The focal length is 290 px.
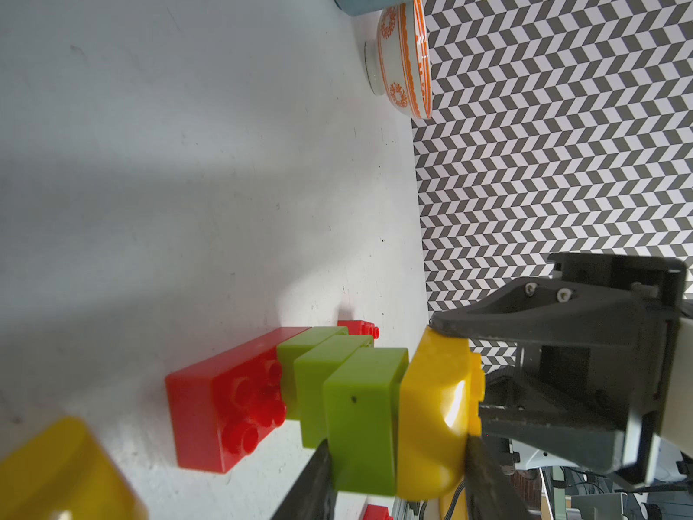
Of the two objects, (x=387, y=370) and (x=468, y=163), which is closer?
(x=387, y=370)

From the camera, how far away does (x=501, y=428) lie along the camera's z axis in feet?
0.37

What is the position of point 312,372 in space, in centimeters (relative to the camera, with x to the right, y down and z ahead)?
(-1.1, 3.9, 10.6)

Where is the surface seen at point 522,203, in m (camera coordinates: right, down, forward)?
(0.361, -0.108, 0.558)

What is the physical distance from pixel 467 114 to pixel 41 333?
0.65m

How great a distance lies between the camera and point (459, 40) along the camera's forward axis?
0.55 metres

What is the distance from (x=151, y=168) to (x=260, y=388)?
80mm

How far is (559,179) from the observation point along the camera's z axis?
20.65 inches

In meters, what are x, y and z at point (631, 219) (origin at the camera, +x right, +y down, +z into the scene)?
(0.533, -0.073, 0.485)

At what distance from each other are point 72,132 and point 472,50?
0.65 metres

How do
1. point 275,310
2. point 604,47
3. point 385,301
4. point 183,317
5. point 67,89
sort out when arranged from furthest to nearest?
1. point 604,47
2. point 385,301
3. point 275,310
4. point 183,317
5. point 67,89

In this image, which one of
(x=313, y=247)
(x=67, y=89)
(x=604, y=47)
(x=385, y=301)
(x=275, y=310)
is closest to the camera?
(x=67, y=89)

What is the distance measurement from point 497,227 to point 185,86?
602mm

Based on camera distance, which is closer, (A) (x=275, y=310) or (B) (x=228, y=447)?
(B) (x=228, y=447)

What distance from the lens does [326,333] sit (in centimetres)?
14.1

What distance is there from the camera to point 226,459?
0.10m

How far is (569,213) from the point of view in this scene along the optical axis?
52.7cm

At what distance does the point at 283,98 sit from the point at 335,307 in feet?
0.44

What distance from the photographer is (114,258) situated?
9.3 centimetres

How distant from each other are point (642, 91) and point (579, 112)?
94 mm

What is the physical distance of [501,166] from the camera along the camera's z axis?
0.56m

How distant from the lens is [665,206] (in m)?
0.46
